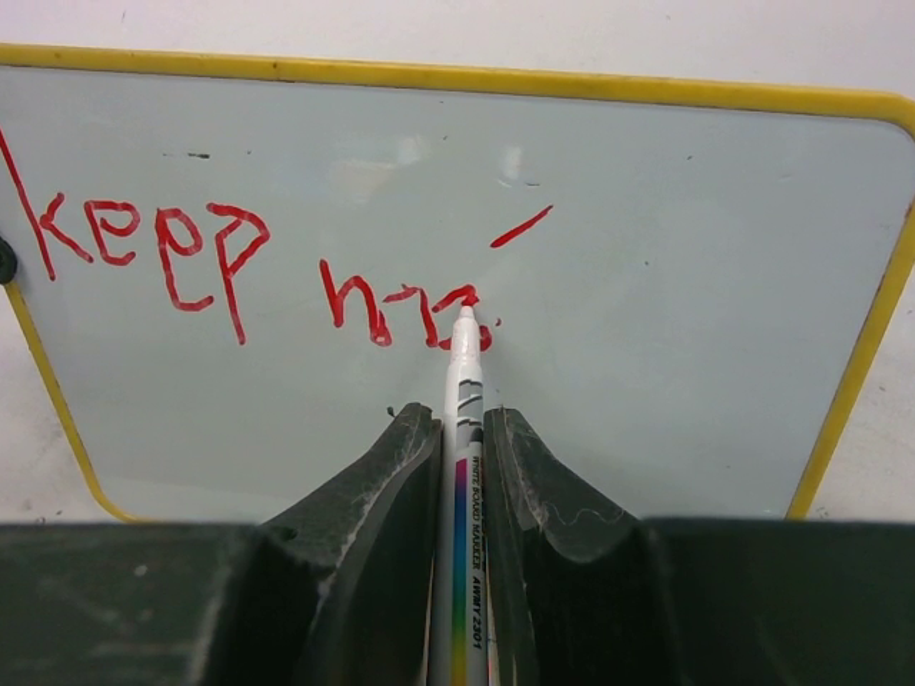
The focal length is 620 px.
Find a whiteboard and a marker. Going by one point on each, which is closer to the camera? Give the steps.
Whiteboard: pixel (282, 203), depth ≈ 19.4 cm
Marker: pixel (458, 582), depth ≈ 11.2 cm
Comparison: 11.2 < 19.4
Answer: marker
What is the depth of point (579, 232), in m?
0.181
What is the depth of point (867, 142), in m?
0.153
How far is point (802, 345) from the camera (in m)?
0.185
